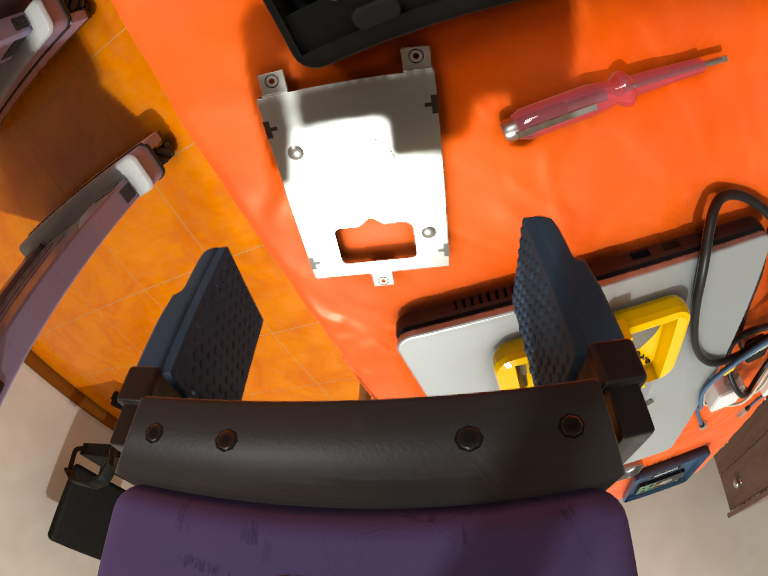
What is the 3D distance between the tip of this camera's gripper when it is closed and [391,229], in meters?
0.072

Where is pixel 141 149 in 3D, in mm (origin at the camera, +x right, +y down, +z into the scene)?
(-577, -329, 766)

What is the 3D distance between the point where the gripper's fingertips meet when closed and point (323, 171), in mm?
63

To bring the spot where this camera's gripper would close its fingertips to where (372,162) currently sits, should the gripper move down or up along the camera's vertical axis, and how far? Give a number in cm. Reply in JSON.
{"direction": "up", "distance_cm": 4.9}

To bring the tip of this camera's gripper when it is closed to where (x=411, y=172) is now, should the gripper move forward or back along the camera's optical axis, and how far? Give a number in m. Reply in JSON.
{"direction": "forward", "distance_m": 0.034}

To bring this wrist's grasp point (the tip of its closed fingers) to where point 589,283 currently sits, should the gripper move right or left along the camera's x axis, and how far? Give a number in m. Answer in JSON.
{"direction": "right", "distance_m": 0.054}

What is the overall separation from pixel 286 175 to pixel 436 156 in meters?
0.067

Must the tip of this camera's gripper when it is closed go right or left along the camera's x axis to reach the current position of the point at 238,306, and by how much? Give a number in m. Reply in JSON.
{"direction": "left", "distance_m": 0.047}

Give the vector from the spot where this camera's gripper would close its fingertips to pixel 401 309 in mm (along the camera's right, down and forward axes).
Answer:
(13, 18, 109)

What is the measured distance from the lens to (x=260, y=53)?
0.135 metres

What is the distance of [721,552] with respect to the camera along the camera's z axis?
963mm

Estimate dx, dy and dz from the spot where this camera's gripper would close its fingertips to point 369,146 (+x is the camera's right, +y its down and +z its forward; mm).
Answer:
(-4, -55, 26)

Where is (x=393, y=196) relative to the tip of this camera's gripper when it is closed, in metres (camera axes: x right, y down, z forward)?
(0.007, -0.037, 0.043)

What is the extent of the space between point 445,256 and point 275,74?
119 millimetres

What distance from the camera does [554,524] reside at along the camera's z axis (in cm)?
4.6

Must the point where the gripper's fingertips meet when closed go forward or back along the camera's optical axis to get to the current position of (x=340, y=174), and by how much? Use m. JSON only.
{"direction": "forward", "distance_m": 0.036}

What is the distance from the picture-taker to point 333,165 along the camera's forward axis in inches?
6.45

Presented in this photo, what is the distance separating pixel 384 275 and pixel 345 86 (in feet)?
0.338

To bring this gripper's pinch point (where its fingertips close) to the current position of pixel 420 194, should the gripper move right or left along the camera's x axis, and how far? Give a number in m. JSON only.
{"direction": "right", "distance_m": 0.019}

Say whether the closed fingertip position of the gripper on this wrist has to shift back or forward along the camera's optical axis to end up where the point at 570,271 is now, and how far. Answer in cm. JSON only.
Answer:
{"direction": "back", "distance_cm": 3.9}
